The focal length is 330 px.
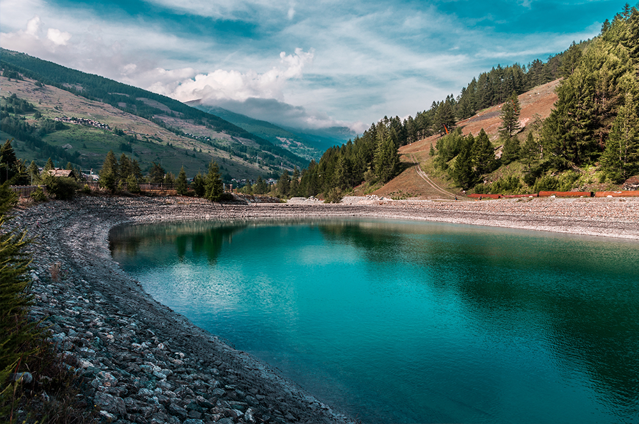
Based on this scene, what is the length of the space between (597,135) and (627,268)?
50851 mm

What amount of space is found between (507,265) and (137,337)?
33.2 meters

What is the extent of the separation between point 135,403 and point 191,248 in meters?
35.9

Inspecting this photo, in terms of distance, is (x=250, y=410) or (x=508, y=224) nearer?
(x=250, y=410)

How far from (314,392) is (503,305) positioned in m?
16.2

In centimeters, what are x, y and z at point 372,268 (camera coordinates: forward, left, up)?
(3325, -534, -576)

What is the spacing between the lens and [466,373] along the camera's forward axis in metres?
13.7

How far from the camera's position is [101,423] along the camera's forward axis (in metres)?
6.25

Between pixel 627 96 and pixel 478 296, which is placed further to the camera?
pixel 627 96

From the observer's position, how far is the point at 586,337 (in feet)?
56.4

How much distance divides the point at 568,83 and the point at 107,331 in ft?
308

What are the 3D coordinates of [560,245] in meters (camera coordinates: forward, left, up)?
(42.75, -31.32, -4.33)

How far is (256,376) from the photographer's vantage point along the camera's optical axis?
1209 centimetres

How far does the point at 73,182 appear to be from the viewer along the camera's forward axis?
58562 millimetres

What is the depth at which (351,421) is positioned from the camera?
34.1ft

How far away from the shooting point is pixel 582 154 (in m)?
67.9

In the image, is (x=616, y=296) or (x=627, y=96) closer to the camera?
(x=616, y=296)

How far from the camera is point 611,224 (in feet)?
159

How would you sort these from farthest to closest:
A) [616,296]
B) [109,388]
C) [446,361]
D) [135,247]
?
1. [135,247]
2. [616,296]
3. [446,361]
4. [109,388]

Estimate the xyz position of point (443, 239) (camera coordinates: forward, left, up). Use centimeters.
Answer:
(4991, -1889, -418)

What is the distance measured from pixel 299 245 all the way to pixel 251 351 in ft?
103

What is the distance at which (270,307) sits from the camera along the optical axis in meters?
21.5

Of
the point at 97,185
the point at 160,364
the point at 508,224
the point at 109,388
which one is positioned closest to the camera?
the point at 109,388
